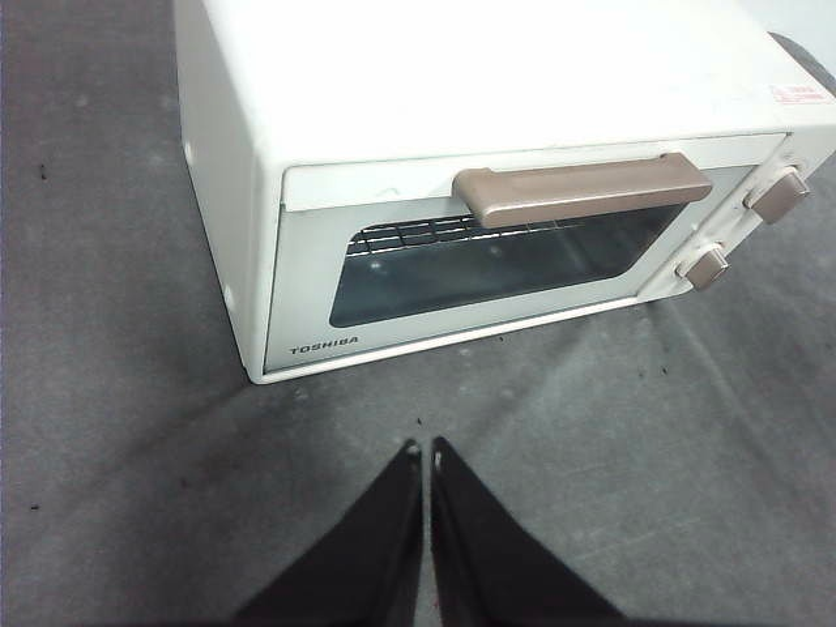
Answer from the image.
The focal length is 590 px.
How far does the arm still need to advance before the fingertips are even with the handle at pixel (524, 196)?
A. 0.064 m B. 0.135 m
B.
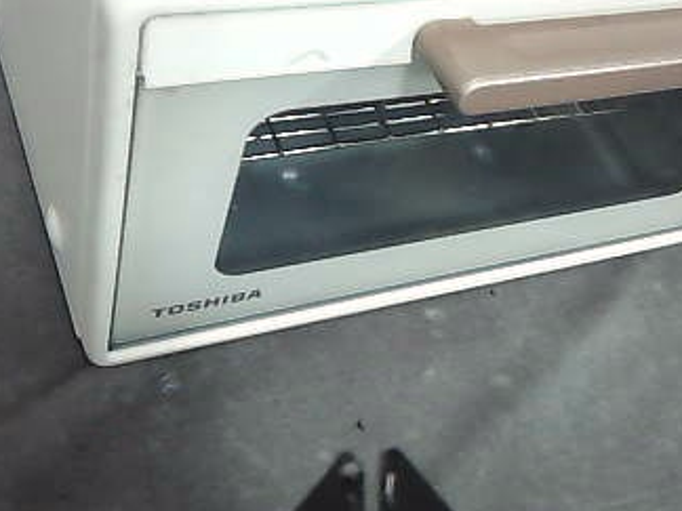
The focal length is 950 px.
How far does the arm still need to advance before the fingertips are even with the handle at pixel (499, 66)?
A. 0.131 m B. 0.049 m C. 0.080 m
A.
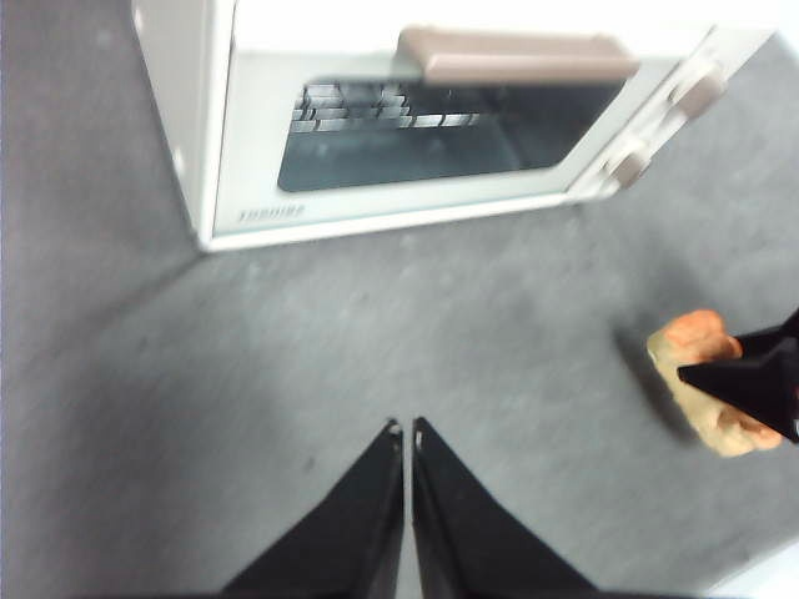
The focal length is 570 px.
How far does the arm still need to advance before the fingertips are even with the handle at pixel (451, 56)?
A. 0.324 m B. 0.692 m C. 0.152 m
C.
